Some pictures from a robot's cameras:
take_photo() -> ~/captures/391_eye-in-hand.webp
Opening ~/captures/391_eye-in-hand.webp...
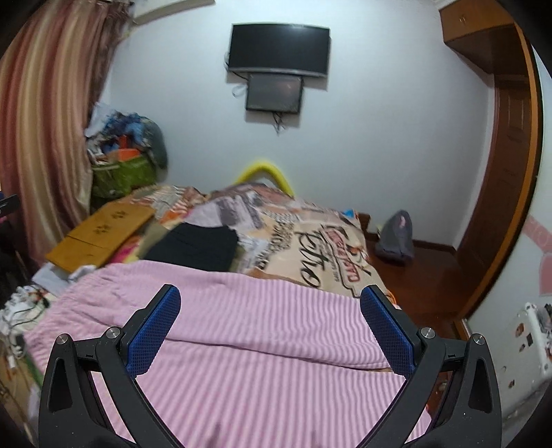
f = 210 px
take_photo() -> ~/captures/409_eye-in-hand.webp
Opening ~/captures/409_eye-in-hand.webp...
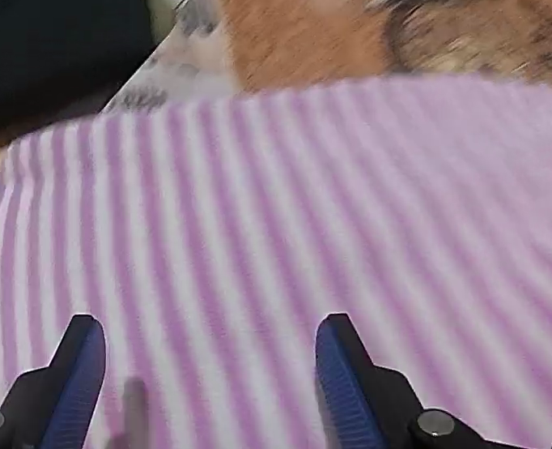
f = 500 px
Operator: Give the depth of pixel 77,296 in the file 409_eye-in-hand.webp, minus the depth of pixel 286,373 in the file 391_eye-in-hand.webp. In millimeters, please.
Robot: -91 mm
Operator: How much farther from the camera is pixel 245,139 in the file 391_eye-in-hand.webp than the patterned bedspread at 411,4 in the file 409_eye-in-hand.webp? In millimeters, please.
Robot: 1232 mm
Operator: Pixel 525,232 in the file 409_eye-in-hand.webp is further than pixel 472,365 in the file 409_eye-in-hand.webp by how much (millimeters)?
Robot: 23 mm
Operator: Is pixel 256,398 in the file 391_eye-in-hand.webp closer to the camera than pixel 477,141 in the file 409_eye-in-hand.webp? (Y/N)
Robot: N
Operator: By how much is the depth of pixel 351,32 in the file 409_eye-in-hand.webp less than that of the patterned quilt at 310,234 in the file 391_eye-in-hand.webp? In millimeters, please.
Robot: 412 mm
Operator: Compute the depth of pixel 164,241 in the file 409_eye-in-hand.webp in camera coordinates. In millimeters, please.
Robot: 172 mm
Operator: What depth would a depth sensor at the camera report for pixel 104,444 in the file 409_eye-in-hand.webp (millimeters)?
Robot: 134 mm
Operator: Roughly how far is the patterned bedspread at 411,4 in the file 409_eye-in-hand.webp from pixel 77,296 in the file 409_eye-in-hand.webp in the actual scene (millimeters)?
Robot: 270 mm
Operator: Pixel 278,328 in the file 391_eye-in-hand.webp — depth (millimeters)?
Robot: 338 mm
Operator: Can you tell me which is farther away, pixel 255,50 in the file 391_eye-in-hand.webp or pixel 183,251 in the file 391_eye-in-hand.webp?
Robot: Pixel 255,50 in the file 391_eye-in-hand.webp
